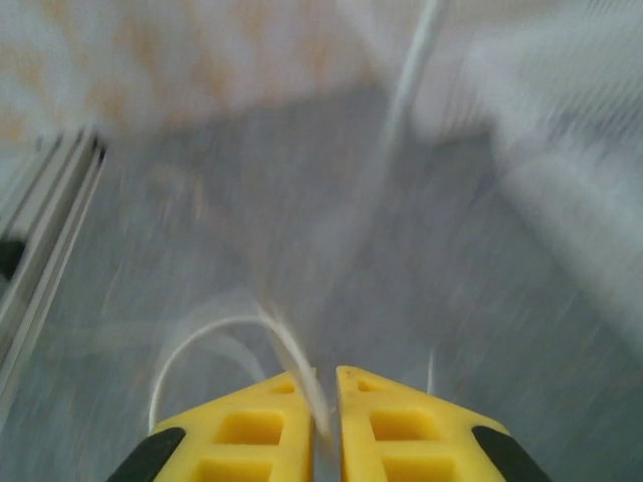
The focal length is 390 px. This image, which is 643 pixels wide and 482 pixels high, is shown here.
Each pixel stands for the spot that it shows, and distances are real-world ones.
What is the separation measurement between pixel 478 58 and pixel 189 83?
0.388m

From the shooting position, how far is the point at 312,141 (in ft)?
1.412

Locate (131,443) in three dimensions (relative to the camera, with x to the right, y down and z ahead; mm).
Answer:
(-115, 121, 230)

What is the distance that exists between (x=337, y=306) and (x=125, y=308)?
167mm

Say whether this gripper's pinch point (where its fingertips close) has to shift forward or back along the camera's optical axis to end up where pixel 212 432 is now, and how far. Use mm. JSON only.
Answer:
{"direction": "back", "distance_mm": 29}

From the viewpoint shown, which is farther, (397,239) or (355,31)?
(355,31)

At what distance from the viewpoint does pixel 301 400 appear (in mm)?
74

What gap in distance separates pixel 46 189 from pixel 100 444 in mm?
336

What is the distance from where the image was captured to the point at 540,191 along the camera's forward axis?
25.2 cm

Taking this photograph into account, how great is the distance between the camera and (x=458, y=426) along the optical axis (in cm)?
6.4

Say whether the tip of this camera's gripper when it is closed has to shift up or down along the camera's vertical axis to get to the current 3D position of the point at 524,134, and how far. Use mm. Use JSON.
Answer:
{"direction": "up", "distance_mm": 91}

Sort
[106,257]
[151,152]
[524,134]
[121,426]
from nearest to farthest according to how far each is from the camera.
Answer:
1. [524,134]
2. [121,426]
3. [106,257]
4. [151,152]

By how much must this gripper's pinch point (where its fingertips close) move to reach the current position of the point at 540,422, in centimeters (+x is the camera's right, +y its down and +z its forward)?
(11.2, 6.2, 11.1)

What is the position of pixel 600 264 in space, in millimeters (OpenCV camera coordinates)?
(152, 15, 216)

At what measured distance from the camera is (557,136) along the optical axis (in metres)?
0.322

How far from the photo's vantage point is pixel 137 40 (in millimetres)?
474

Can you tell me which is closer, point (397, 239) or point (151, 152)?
point (397, 239)

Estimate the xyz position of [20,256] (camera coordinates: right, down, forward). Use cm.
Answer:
(-28.8, 1.8, 36.7)

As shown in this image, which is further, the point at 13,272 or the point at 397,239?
the point at 13,272

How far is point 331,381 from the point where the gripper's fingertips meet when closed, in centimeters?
15.3

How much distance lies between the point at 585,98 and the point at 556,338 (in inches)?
7.87

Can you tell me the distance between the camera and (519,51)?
284mm

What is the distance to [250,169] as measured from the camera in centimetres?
41.1

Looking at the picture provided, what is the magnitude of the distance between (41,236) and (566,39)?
493 mm

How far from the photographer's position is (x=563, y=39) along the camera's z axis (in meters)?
0.285

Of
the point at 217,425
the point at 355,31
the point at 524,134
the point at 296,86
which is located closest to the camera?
the point at 217,425

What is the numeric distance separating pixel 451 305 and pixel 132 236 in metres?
0.288
